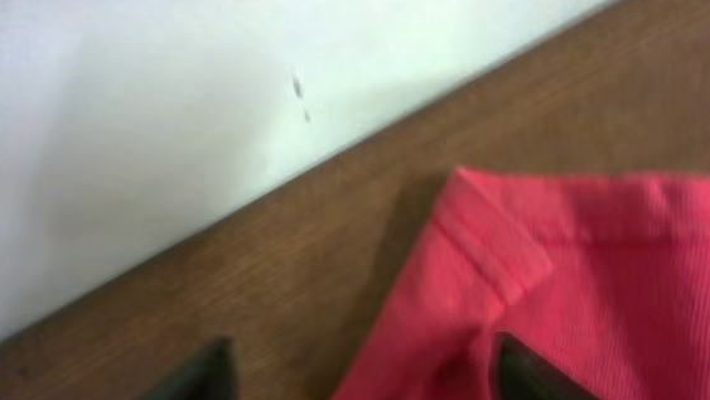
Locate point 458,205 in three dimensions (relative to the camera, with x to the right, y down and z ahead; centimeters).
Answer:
(3.0, 0.2, 12.0)

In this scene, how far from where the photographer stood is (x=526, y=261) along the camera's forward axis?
0.11 meters

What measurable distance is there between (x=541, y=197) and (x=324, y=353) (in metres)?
0.08

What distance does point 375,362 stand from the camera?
0.11 metres

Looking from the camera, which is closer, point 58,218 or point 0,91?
point 0,91

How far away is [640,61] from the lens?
124mm

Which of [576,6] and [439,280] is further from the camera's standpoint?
[576,6]

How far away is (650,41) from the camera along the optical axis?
0.13m

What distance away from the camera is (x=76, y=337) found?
0.15m

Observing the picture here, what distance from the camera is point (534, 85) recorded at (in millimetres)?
132

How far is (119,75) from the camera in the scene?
3.71 inches

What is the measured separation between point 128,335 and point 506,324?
124 mm

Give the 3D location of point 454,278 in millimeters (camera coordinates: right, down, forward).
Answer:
(27, 21, 111)

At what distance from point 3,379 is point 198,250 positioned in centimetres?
8.7

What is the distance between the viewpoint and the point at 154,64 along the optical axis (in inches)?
3.78

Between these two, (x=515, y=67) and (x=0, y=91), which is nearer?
(x=0, y=91)

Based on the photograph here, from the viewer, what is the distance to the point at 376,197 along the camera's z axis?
13.3 centimetres

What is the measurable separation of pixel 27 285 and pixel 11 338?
36mm

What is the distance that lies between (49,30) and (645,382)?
147 millimetres

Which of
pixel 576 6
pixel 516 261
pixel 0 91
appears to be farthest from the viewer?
pixel 576 6

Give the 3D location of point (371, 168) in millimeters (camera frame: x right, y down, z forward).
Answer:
(6, -11, 138)

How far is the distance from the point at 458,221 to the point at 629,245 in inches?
1.72

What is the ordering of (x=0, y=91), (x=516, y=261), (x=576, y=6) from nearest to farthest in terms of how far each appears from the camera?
1. (x=0, y=91)
2. (x=516, y=261)
3. (x=576, y=6)
